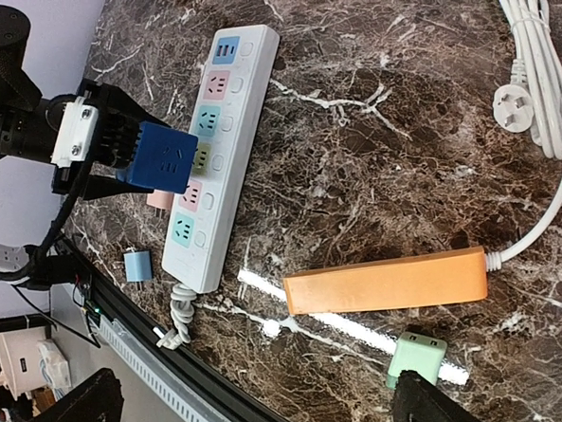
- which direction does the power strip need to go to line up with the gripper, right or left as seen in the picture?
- right
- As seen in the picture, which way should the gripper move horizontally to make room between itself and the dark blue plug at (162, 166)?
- right
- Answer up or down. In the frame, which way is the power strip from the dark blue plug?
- up
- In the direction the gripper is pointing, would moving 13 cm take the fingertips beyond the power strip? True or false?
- false
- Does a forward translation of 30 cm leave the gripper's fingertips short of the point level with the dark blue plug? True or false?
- false
